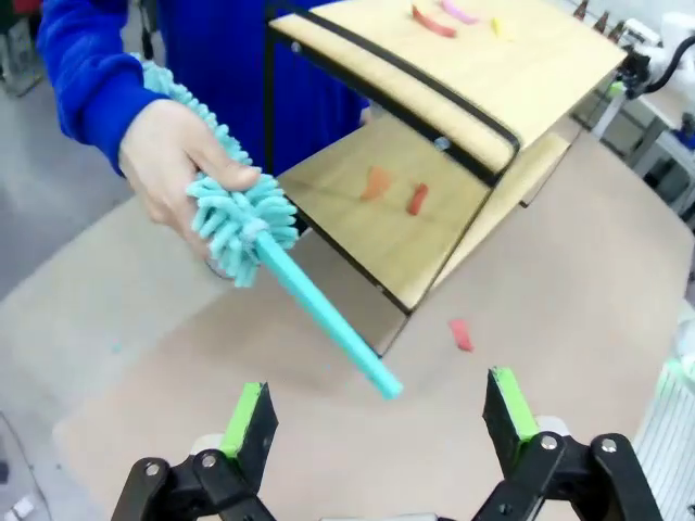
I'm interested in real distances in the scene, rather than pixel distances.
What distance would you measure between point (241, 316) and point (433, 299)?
263mm

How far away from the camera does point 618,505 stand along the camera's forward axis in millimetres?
64

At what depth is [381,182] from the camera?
0.42 meters

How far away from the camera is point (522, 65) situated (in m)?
0.27

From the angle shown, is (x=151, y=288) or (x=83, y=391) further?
(x=151, y=288)

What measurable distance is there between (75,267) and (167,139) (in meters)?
1.64

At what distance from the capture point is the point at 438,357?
1.643 ft

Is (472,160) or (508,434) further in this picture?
(472,160)

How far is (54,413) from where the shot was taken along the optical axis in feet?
3.75

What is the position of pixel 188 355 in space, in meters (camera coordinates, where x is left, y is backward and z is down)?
(0.203, -0.457, 0.111)

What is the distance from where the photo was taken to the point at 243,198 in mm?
252

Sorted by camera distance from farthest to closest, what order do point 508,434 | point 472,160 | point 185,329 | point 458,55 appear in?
1. point 185,329
2. point 458,55
3. point 472,160
4. point 508,434

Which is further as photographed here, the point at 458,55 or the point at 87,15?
the point at 87,15

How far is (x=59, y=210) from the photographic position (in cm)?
149.4

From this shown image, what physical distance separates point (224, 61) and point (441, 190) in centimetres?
35.6

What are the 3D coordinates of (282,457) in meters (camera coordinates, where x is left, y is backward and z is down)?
(0.078, -0.414, 0.219)

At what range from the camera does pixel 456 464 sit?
433mm

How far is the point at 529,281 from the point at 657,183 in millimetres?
2420

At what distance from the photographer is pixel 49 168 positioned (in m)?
1.58

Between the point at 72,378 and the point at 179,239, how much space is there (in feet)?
2.51

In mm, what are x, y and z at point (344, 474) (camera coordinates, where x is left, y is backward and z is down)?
(7, -413, 240)

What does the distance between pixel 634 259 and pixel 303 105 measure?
689mm

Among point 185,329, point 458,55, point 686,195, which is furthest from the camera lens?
point 686,195
